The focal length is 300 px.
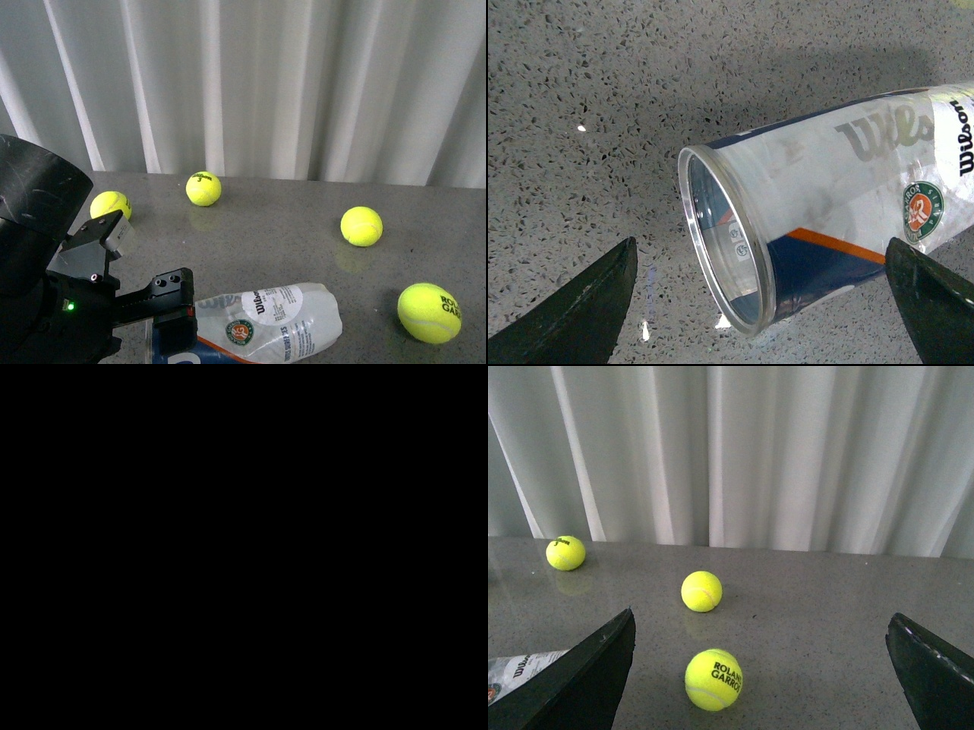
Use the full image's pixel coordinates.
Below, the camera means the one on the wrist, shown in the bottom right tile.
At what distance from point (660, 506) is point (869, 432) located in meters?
0.448

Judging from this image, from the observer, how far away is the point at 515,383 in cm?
53.8

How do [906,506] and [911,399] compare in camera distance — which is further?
[906,506]

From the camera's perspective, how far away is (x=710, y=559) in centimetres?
65.2

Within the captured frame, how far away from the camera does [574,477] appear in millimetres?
654

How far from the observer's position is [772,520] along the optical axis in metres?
0.690

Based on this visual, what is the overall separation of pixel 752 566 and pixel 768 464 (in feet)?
0.698

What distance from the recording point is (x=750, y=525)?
69.5 centimetres

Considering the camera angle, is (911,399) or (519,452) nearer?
(911,399)

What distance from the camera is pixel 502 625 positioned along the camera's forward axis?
1.539ft

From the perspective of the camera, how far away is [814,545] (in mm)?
724

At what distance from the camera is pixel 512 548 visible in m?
0.668

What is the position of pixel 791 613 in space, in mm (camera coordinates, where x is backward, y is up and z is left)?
(-508, -104, -102)

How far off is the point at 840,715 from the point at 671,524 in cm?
48.1

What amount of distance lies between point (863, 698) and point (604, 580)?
0.471m

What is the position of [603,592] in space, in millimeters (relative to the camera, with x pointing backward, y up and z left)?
(-544, -74, 230)

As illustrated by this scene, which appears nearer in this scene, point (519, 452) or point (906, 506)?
point (519, 452)

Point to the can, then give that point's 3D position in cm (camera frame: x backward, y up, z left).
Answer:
(518, 667), at (-33.1, -12.8, 23.6)
